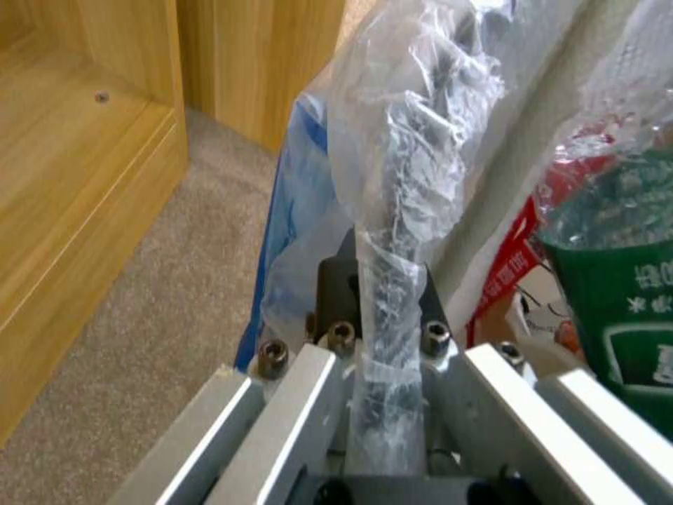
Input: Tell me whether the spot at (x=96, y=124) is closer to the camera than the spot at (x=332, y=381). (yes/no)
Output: No
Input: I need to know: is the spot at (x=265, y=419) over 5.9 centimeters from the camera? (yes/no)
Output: Yes
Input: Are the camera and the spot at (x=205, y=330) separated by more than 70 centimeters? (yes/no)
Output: No
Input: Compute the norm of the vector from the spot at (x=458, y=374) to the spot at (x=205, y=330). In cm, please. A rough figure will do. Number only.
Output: 37
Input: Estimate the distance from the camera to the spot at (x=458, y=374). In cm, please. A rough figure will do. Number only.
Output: 9
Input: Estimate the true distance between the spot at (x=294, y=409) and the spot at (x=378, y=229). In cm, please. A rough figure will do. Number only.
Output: 5
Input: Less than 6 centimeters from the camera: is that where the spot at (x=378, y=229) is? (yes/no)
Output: No
